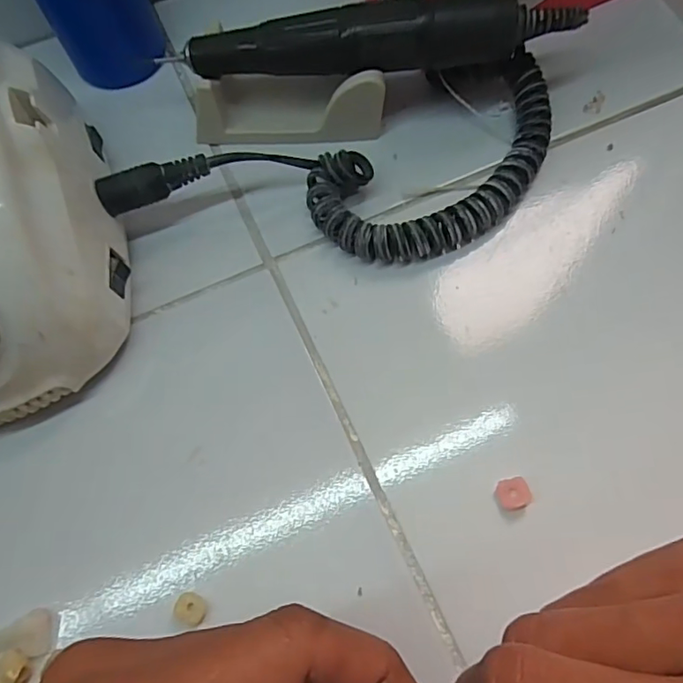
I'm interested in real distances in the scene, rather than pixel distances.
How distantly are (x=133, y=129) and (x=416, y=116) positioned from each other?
0.470 ft

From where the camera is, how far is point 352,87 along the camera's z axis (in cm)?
23.9

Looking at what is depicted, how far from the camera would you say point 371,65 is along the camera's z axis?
23.4 centimetres

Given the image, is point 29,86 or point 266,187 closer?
point 29,86

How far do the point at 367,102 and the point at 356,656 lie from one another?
8.55 inches

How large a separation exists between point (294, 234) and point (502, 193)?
0.309 feet

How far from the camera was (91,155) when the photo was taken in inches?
9.11

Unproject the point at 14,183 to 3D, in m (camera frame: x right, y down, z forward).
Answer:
(-0.110, -0.053, 0.181)

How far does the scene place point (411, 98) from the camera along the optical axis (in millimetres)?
271

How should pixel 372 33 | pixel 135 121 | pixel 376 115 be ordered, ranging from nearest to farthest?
1. pixel 372 33
2. pixel 376 115
3. pixel 135 121

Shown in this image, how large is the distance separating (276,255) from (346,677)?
16.8cm

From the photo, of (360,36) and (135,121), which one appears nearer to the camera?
(360,36)

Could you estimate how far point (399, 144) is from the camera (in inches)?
10.34

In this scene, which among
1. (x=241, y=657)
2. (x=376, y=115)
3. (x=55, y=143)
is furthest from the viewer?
(x=376, y=115)

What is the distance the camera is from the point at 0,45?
0.207 m

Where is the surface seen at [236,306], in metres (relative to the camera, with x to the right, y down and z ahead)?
(-0.097, -0.032, 0.499)

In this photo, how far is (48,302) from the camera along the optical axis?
0.187 metres

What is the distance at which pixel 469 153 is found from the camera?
256mm

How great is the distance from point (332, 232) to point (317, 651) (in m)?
0.160

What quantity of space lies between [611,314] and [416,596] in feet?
1.488

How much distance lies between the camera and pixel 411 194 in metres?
0.251

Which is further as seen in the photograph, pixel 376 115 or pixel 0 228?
pixel 376 115

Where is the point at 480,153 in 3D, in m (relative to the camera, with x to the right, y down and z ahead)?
(0.066, -0.089, 0.256)
